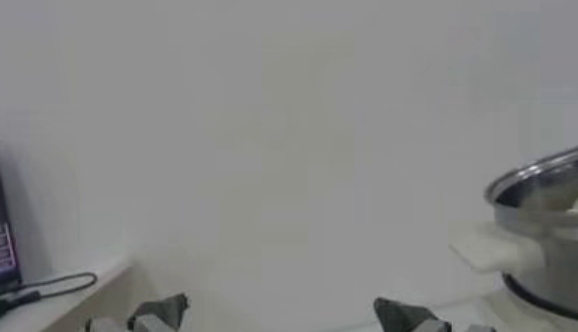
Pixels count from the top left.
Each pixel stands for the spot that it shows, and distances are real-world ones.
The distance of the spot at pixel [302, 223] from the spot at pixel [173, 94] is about 28.8 cm.
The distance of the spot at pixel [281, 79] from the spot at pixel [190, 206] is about 24.5 cm.
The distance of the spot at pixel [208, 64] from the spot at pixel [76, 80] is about 22.6 cm.
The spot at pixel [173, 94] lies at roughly 75.8 cm from the camera.
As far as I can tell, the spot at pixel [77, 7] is 77.6 cm from the camera.
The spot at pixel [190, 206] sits 75.7 cm from the camera.
